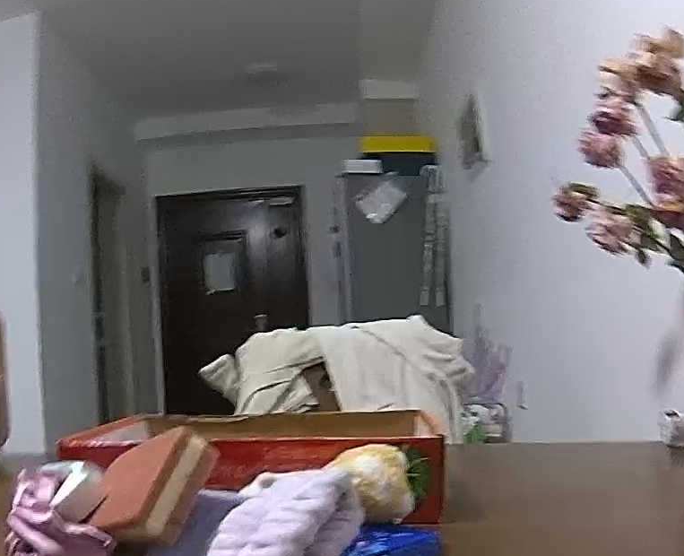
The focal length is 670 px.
**How far off is the point at (73,56) from the point at (244,247), in m?**
2.1 m.

**The point at (518,208) or the point at (439,226), which one's closer?**
The point at (518,208).

**How far from the point at (130,197) is the point at (473,169), in m?**
2.9 m.

**Does the point at (130,197) sit beyond the 2 m mark from the camera?**
Yes.

**depth check: the point at (473,169) vs the point at (73,56), which is farther**
The point at (73,56).

**The point at (402,248) vs the point at (244,247): is the first one nearer the camera?**
Yes.

